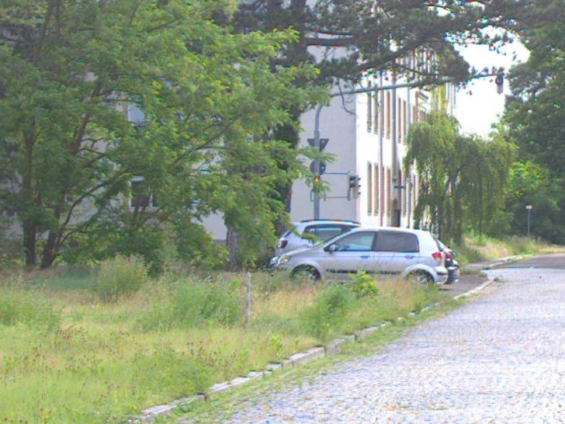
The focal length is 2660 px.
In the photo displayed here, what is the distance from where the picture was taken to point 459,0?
7823cm

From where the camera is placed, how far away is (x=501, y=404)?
22.9 metres

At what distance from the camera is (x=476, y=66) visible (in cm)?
7496

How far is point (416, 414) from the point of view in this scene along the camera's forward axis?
826 inches

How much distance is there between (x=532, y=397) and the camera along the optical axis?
74.9ft

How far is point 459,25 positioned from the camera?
74320 millimetres

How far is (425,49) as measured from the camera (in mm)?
75754

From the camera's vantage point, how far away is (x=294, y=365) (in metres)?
28.8
